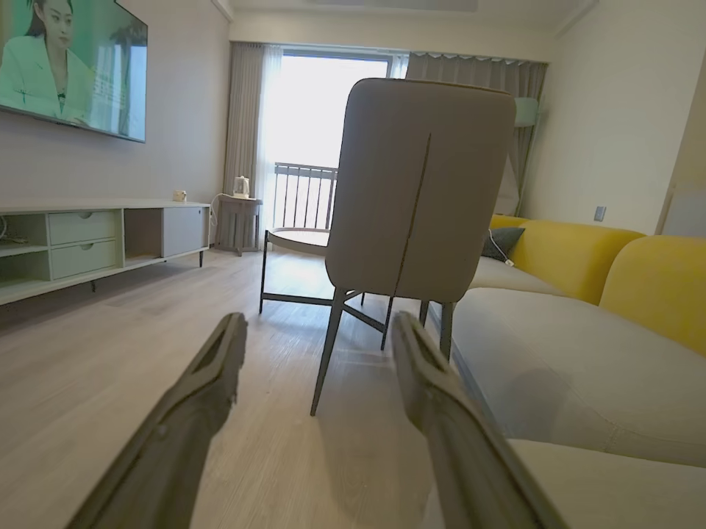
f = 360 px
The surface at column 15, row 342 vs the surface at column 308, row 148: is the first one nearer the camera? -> Yes
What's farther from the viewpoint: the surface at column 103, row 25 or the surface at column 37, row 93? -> surface at column 103, row 25
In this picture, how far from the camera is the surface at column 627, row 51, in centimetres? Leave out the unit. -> 239
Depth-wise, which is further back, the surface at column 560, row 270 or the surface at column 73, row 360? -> surface at column 560, row 270
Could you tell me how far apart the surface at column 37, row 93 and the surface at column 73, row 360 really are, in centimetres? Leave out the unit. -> 129
